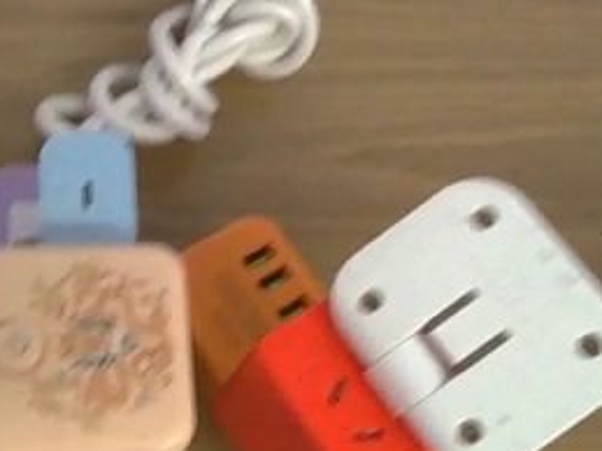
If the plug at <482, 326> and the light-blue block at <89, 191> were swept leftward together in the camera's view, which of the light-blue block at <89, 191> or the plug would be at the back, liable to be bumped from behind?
the plug
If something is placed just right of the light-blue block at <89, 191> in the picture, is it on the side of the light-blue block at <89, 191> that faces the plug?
yes
